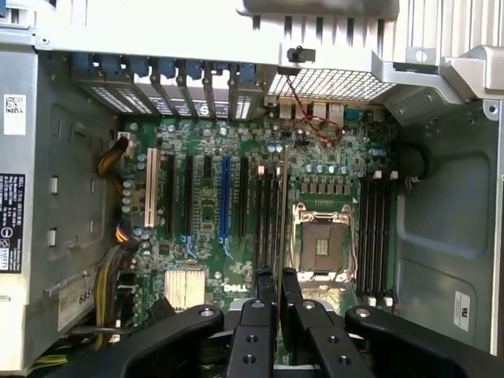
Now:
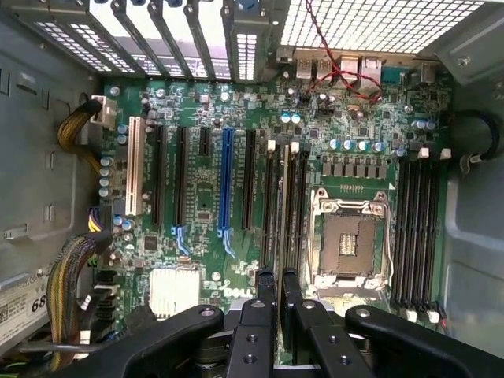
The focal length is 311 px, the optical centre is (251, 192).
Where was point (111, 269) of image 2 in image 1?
[132, 272]
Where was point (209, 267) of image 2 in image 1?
[211, 268]
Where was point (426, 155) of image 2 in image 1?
[379, 176]
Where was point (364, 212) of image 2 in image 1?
[334, 221]
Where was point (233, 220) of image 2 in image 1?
[231, 229]
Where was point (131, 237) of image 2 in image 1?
[147, 245]
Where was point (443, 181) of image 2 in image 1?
[394, 196]
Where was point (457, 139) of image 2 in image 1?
[402, 163]
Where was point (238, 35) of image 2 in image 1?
[239, 96]
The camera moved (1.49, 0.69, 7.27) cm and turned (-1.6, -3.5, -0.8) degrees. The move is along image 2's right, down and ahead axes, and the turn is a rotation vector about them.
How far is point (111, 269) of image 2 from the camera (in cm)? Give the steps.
Match in image 1: (132, 272)
Lens distortion: small
Corrected for the turn = (132, 272) rotated by (1.6, 3.5, 0.8) degrees = (153, 260)
Parallax in x = 153 - 111 = 42 px
Pixels from centre = 153 - 251 = -98 px
Depth = (focal length × move right - pixels from centre × move ahead) / parallax = (311 × 1.49 - (-98) × 7.27) / 42 = (463.39 - (-712.46)) / 42 = 1175.85 / 42 = 28.0 cm
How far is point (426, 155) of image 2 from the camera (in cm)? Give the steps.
Match in image 1: (379, 176)
Lens distortion: small
Corrected for the turn = (379, 176) rotated by (1.6, 3.5, 0.8) degrees = (402, 169)
Parallax in x = 402 - 426 = -24 px
Pixels from centre = 402 - 251 = 151 px
Depth = (focal length × move right - pixels from centre × move ahead) / parallax = (311 × 1.49 - 151 × 7.27) / (-24) = (463.39 - 1097.77) / (-24) = -634.38 / (-24) = 26.4 cm
